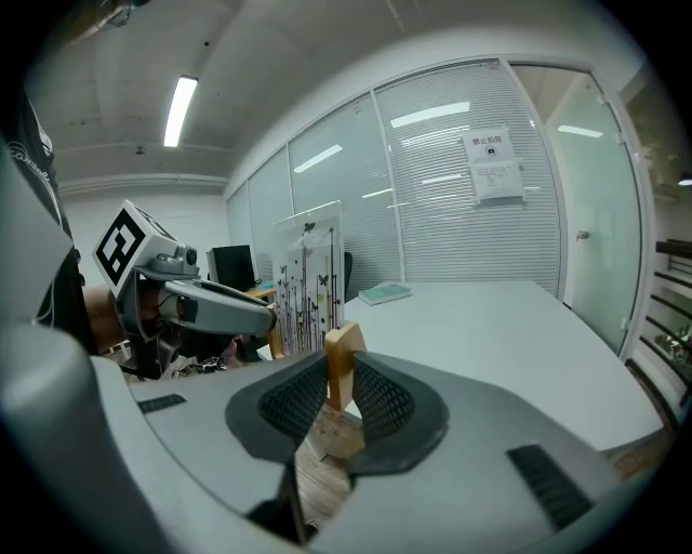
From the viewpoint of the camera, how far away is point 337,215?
102 millimetres

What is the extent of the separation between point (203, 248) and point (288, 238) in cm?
374.5

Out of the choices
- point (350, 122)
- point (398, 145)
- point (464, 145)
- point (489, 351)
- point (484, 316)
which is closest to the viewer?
point (489, 351)

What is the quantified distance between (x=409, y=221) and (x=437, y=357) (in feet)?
3.138

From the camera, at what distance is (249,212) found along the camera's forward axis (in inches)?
92.03

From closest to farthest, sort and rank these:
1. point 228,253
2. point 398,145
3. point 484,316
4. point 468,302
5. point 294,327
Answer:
point 294,327, point 484,316, point 468,302, point 398,145, point 228,253

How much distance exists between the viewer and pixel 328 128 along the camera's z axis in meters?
1.285

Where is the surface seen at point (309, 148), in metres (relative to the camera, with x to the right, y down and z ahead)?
(-0.360, -1.300, 1.452)

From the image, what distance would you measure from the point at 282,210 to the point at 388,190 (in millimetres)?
1303

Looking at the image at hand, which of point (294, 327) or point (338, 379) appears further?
point (294, 327)

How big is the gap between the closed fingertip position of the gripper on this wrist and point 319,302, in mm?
34

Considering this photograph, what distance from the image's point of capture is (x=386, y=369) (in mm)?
78

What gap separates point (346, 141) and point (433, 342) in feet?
5.247

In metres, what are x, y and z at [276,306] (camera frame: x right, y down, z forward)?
(-0.058, 0.029, 0.131)

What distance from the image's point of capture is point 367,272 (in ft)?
4.464

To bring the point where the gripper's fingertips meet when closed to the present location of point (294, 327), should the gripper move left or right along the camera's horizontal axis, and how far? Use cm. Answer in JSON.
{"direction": "left", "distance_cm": 3.3}

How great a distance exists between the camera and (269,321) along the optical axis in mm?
133

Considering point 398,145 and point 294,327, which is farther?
point 398,145

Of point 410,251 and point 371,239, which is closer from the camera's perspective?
point 410,251

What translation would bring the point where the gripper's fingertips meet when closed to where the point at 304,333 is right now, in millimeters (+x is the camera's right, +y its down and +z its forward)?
(-24, -6, 13)

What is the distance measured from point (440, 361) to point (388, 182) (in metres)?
1.183

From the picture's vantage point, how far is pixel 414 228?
1.071 metres

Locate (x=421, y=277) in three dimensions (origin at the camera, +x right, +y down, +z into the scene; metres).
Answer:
(0.550, 0.033, 1.103)

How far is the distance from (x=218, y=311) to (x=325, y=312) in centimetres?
8.6

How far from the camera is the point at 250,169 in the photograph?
7.043ft

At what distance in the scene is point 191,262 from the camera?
15.2cm

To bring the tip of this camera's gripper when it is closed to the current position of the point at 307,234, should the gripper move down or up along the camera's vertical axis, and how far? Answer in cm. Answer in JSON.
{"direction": "up", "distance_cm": 8.0}
